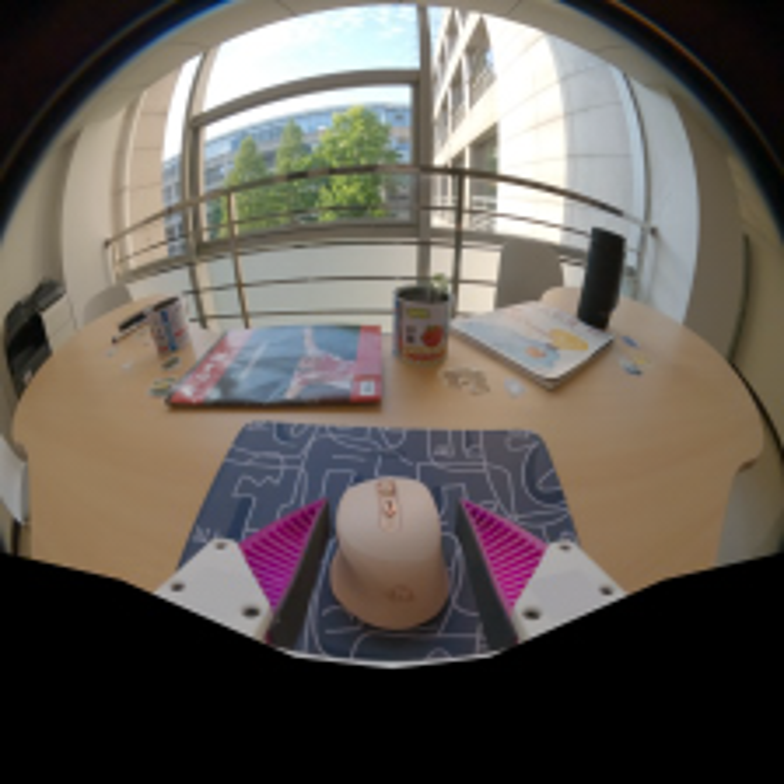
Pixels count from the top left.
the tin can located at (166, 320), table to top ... 8 centimetres
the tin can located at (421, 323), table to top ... 9 centimetres
